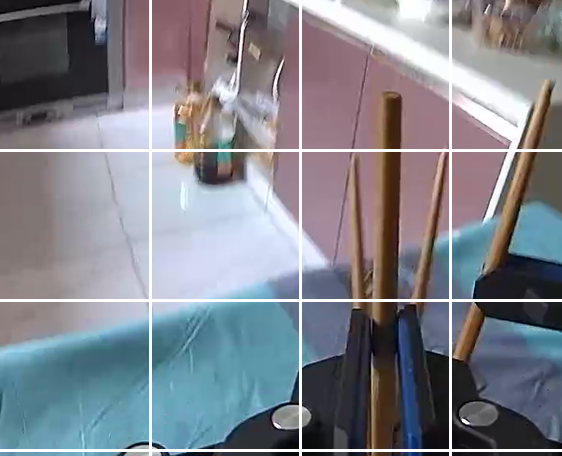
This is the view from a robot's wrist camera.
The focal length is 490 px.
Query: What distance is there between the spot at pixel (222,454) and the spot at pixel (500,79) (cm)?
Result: 79
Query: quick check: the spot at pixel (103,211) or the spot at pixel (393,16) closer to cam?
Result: spot at pixel (393,16)
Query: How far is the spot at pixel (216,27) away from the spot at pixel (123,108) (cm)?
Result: 70
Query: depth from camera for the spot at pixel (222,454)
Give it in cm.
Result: 7
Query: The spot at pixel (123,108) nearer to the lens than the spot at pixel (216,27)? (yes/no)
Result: no
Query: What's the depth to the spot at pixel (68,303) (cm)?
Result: 133
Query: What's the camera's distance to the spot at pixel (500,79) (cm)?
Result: 71
